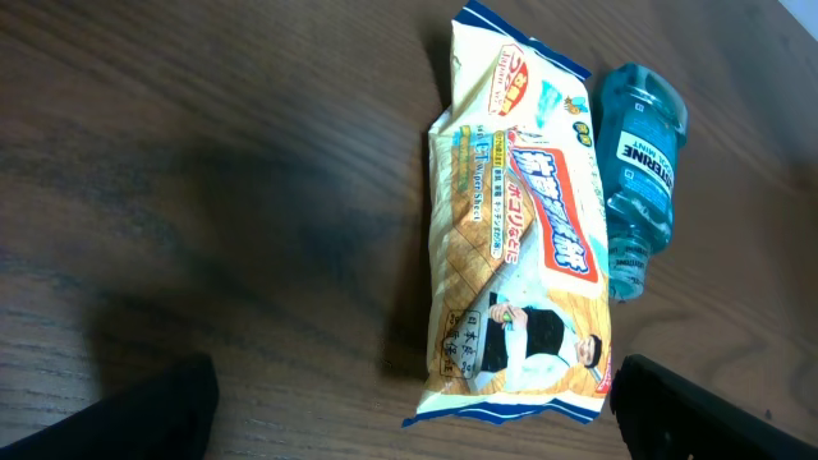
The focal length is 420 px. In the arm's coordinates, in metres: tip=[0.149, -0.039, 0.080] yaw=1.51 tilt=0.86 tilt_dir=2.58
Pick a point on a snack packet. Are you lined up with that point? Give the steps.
Snack packet: at (518, 353)
Spot straight below the gripper: (300, 362)
Offset right in the picture ≈ 0.077 m
Offset up in the picture ≈ 0.005 m
Picture right, in the arm's axes = (cos(yaw), sin(yaw)) = (cos(1.51), sin(1.51)) = (0.061, 0.998)
Picture up, in the arm's axes = (-sin(yaw), cos(yaw)) = (-0.998, 0.061)
Move = offset right * picture right + offset up * picture up = 0.077 * (0.061, 0.998) + 0.005 * (-0.998, 0.061) = (0.000, 0.077) m
Goal = tip + move = (0.149, -0.039) + (0.000, 0.077) = (0.149, 0.038) m
Length of the move = sqrt(0.000^2 + 0.077^2) = 0.077 m
Lined up (within 0.02 m)? 0.077 >= 0.02, so no
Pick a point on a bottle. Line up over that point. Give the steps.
Bottle: at (643, 120)
Spot straight below the gripper: (300, 362)
Offset right in the picture ≈ 0.213 m
Offset up in the picture ≈ 0.157 m
Picture right, in the arm's axes = (cos(yaw), sin(yaw)) = (cos(1.51), sin(1.51)) = (0.061, 0.998)
Picture up, in the arm's axes = (-sin(yaw), cos(yaw)) = (-0.998, 0.061)
Move = offset right * picture right + offset up * picture up = 0.213 * (0.061, 0.998) + 0.157 * (-0.998, 0.061) = (-0.144, 0.222) m
Goal = tip + move = (0.149, -0.039) + (-0.144, 0.222) = (0.005, 0.183) m
Length of the move = sqrt((-0.144)^2 + 0.222^2) = 0.265 m
Lined up to begin with (within 0.02 m)? 0.265 >= 0.02, so no
